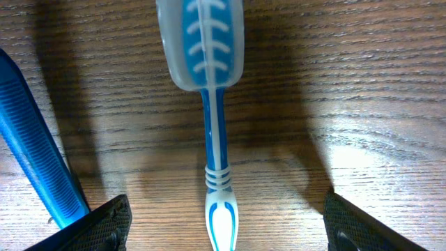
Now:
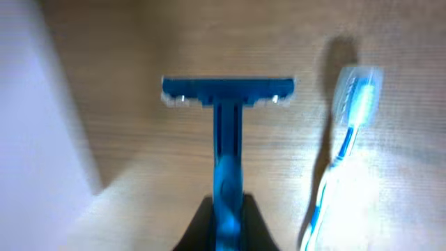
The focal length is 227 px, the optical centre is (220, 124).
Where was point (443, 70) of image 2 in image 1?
out of view
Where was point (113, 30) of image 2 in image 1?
out of view
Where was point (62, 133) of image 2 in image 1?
out of view
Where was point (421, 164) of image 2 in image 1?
[392, 166]
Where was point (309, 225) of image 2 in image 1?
out of view
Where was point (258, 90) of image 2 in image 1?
moved
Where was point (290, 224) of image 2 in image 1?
out of view
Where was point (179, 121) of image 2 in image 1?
out of view
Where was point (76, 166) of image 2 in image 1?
out of view
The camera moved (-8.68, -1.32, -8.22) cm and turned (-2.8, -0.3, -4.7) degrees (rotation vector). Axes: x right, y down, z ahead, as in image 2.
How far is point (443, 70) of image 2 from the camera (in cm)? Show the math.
Match in image 1: out of view, so can't triangulate
Estimated depth ≈ 14.1 cm
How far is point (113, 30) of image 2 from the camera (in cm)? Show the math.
Match in image 1: out of view, so can't triangulate
Estimated depth ≈ 15.3 cm
